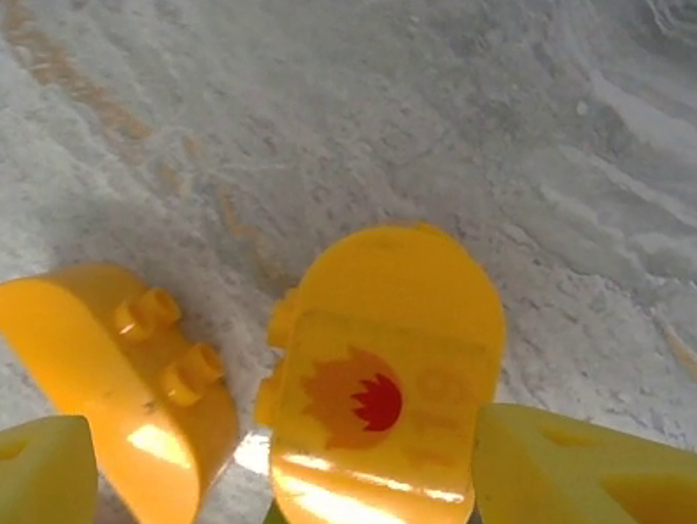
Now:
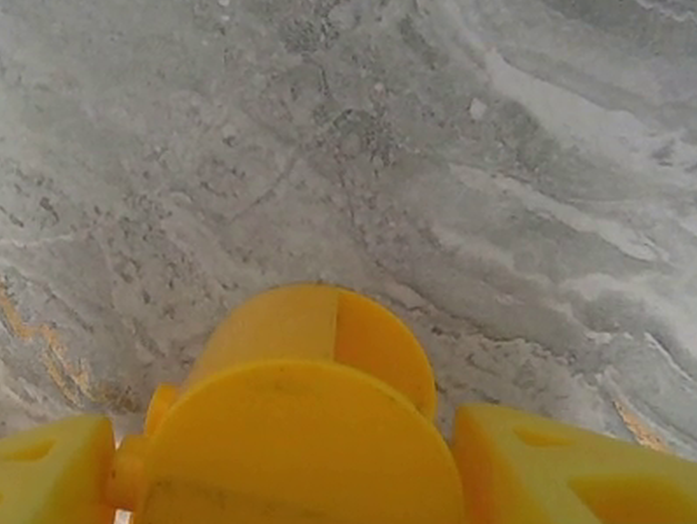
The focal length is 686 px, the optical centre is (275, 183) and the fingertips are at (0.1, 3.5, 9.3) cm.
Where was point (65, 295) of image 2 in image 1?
[270, 207]
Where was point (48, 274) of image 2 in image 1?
[260, 191]
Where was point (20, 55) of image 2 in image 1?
[267, 38]
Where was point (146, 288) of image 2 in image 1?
[331, 208]
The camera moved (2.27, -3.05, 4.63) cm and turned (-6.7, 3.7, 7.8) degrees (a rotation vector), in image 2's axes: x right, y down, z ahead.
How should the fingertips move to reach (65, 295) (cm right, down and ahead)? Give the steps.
In image 1: (270, 207)
Lens distortion: small
With the camera's turn undone = (270, 207) rotated by (6.7, -3.7, -7.8) degrees = (223, 130)
Shift in y = 130 - 295 = -165 px
Pixels from centre = 130 - 183 = -53 px
Depth = (focal length × move down - pixels from centre × move ahead) / shift = (686 × (-3.05) - (-53) × 4.63) / (-165) = (-2092.3 - (-245.39)) / (-165) = -1846.91 / (-165) = 11.2 cm
Right of the camera = (x - centre x) × depth / focal length = (65 - 275) × 11.2 / 686 = -3.4 cm
Down from the camera = (y - centre y) × depth / focal length = (295 - 183) × 11.2 / 686 = 1.8 cm
From the fingertips = (right, down, depth) - fingertips = (-3.4, 1.8, 11.2) - (0.1, 3.5, 9.3) = (-3.5, -1.7, 1.9) cm
Would the fingertips close on that exact spot? no
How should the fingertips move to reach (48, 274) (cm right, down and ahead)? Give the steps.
In image 1: (260, 191)
Lens distortion: small
With the camera's turn undone = (260, 191) rotated by (6.7, -3.7, -7.8) degrees = (211, 116)
Shift in x = 211 - 48 = 163 px
Pixels from centre = 211 - 275 = -64 px
Depth = (focal length × move right - pixels from centre × move ahead) / shift = (686 × 2.27 - (-64) × 4.63) / 163 = (1557.22 - (-296.32)) / 163 = 1853.54 / 163 = 11.4 cm
Right of the camera = (x - centre x) × depth / focal length = (48 - 275) × 11.4 / 686 = -3.8 cm
Down from the camera = (y - centre y) × depth / focal length = (274 - 183) × 11.4 / 686 = 1.5 cm
From the fingertips = (right, down, depth) - fingertips = (-3.8, 1.5, 11.4) - (0.1, 3.5, 9.3) = (-3.9, -2.0, 2.1) cm
Would the fingertips close on that exact spot? no
